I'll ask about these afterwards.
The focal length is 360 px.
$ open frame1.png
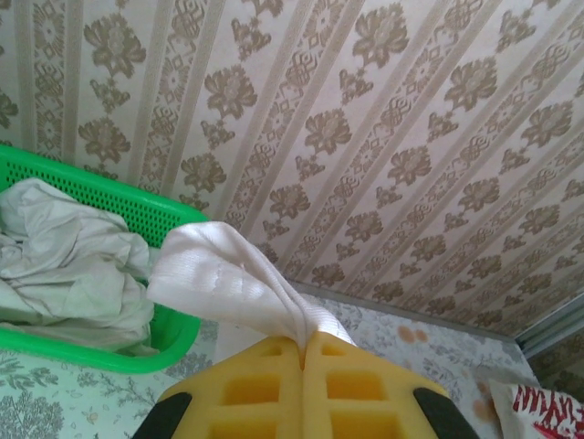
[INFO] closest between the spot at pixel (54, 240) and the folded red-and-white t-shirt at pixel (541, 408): the spot at pixel (54, 240)
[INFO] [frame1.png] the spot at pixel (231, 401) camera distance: 2.8 in
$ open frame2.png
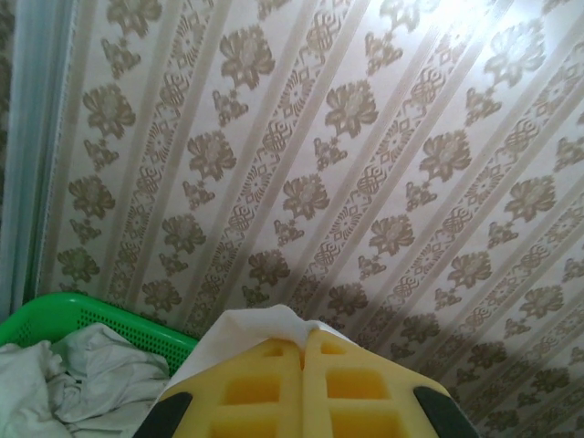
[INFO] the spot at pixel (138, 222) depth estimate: 21.1 in
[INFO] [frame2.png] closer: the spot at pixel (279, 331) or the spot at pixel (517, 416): the spot at pixel (279, 331)
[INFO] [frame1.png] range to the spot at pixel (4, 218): 18.9 in
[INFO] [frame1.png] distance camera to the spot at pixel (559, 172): 21.8 in
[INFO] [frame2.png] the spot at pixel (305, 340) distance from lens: 3.3 in
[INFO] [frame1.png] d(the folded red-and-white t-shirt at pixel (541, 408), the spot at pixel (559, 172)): 15.7 in
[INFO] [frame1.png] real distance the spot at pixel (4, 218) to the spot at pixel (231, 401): 22.2 in
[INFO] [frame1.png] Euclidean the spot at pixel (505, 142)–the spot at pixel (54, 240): 25.3 in
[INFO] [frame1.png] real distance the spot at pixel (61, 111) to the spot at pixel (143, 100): 4.5 in
